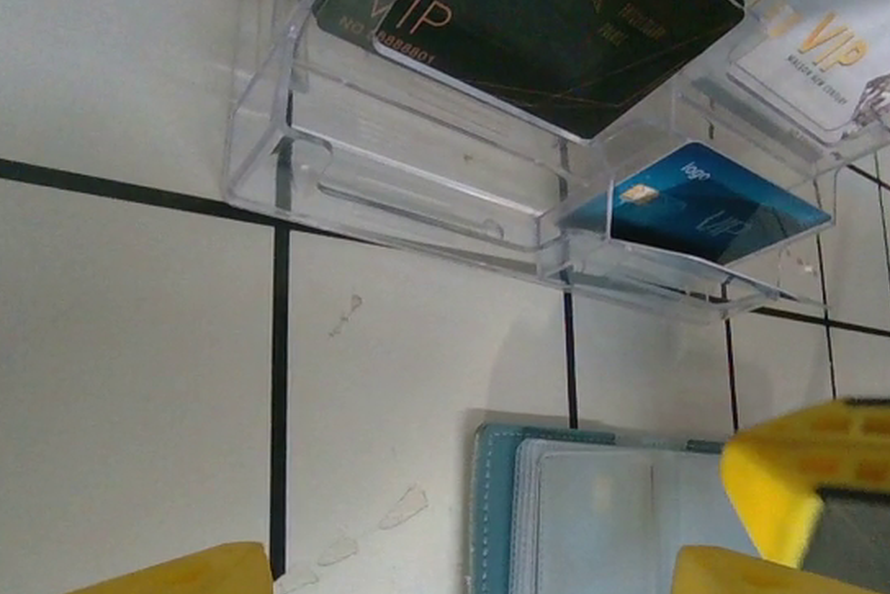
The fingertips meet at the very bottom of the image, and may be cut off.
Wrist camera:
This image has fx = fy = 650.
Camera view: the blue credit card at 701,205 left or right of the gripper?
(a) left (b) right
b
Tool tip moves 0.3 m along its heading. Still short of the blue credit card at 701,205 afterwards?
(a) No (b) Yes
a
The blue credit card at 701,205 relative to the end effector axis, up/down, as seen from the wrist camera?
0.020 m up
